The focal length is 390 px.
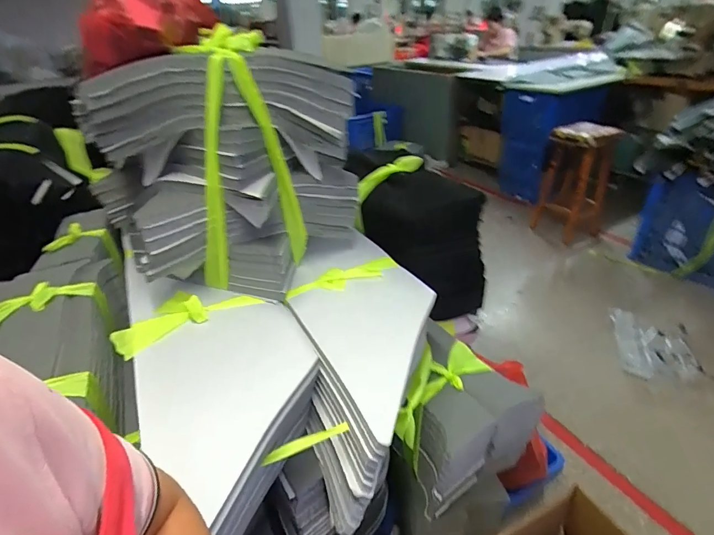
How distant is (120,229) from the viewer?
92.3cm

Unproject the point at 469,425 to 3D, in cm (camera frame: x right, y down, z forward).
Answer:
(20.6, 28.9, 70.8)

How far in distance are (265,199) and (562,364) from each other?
4.571ft

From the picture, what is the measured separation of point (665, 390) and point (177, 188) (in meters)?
1.60

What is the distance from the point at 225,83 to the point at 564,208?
2159 mm

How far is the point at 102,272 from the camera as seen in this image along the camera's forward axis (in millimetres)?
829

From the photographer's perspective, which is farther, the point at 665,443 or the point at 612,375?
the point at 612,375

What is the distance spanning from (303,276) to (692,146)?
5.530 feet

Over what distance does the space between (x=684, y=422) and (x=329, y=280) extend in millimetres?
1286

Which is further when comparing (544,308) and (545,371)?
(544,308)

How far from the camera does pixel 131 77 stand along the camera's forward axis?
0.60 m

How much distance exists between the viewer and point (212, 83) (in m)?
0.61

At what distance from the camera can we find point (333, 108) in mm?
692

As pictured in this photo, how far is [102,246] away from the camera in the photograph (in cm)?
90.8

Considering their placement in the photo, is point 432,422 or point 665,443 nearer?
point 432,422

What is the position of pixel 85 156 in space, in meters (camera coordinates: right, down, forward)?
(-0.778, -0.319, 1.112)

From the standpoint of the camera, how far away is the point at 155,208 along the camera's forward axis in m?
0.61

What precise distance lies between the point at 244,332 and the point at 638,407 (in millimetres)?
1373

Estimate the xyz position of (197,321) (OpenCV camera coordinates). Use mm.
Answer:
(-273, 93, 665)

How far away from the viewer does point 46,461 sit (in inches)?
7.55

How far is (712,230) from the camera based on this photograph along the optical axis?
1.69m

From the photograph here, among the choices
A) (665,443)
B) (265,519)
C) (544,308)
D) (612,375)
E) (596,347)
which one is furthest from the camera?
(544,308)

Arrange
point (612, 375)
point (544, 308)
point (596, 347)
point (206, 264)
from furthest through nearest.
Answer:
1. point (544, 308)
2. point (596, 347)
3. point (612, 375)
4. point (206, 264)
